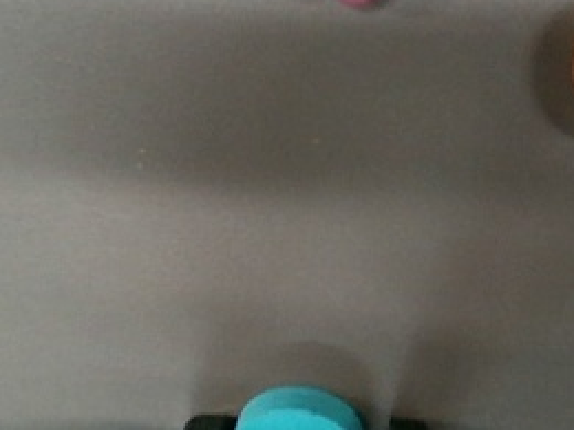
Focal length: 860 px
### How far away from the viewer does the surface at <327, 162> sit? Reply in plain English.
That's 13.9 cm.

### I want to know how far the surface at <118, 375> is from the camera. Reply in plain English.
It's roughly 15.7 cm from the lens.

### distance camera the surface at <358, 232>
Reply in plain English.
14.3 cm, roughly.

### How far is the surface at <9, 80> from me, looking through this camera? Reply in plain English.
The camera is 13.9 cm from the surface at <9, 80>.

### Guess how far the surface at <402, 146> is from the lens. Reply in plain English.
Somewhere near 13.6 cm.

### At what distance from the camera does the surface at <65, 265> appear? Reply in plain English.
The depth is 15.0 cm.

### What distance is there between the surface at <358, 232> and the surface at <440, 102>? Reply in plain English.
approx 2.6 cm

